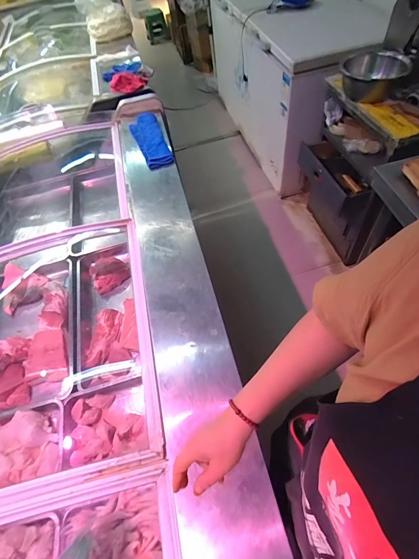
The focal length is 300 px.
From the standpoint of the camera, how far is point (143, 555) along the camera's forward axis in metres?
0.660

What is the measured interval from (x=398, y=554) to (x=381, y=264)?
0.210 meters

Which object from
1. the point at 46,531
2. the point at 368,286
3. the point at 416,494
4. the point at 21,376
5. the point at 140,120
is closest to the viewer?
the point at 416,494

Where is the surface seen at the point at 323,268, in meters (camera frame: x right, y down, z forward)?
(0.664, -0.059, 1.746)

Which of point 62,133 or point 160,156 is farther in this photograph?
point 62,133

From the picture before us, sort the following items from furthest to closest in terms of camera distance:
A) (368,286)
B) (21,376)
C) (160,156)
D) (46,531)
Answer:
(160,156)
(21,376)
(46,531)
(368,286)

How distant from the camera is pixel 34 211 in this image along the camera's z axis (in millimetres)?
1463

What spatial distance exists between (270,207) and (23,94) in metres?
1.644

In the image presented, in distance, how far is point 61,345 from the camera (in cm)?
103.7

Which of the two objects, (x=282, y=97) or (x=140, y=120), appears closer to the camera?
(x=140, y=120)

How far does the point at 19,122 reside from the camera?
1.402 meters

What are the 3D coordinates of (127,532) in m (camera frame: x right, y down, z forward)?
(-0.198, 0.613, 0.705)

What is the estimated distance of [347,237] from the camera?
5.390 ft

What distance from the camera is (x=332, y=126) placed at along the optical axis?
1517 mm

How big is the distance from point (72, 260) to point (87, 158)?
1.964 ft

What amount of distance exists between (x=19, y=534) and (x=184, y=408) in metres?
0.572

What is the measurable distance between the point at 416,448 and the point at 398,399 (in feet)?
0.104

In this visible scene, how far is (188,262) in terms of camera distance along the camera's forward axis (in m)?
0.887

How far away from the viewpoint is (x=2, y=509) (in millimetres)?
558

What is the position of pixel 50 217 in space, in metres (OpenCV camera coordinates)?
(-0.759, -0.292, 1.477)

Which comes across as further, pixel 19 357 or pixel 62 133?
pixel 62 133

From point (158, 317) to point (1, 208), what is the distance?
112.0 cm

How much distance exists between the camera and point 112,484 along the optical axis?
0.567 metres
